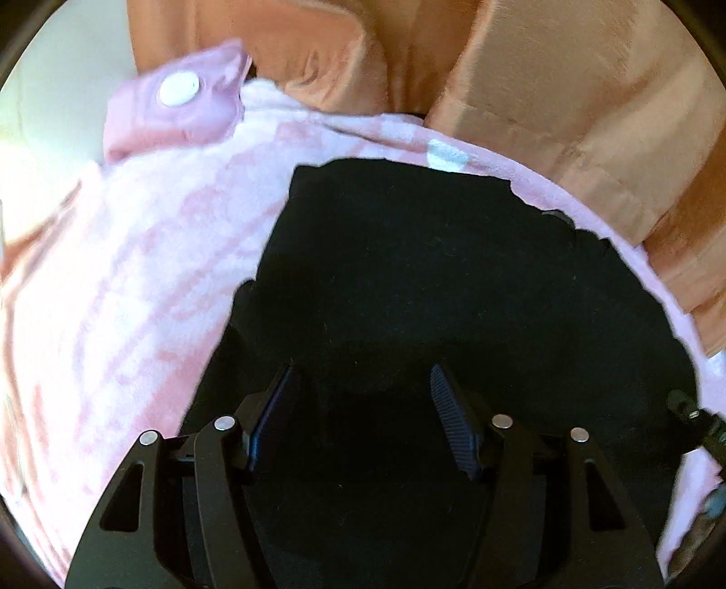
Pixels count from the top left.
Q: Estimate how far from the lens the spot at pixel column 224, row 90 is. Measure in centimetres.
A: 24.4 cm
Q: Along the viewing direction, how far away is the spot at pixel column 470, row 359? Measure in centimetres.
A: 14.7 cm
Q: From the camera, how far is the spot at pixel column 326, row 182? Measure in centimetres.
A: 21.1 cm
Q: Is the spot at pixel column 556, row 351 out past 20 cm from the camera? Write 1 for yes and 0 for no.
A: 0
